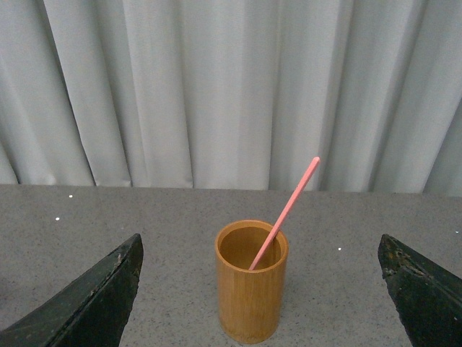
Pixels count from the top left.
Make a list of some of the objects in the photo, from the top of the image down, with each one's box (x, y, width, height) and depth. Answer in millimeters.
- gray curtain: [0, 0, 462, 195]; 544 mm
- pink straw: [249, 157, 72, 113]; 308 mm

